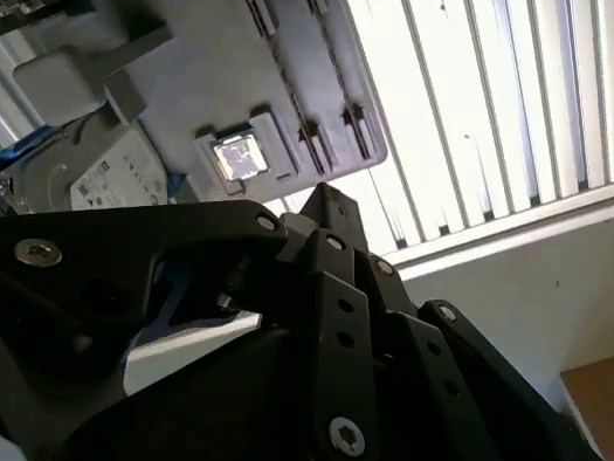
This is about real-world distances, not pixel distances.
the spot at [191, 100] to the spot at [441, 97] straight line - 18.8 cm
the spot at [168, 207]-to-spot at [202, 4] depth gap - 21.0 cm
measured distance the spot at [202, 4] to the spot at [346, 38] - 10.0 cm
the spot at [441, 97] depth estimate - 34.6 cm
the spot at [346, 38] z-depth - 31.7 cm
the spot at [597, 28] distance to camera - 31.6 cm
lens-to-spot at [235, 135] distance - 34.9 cm
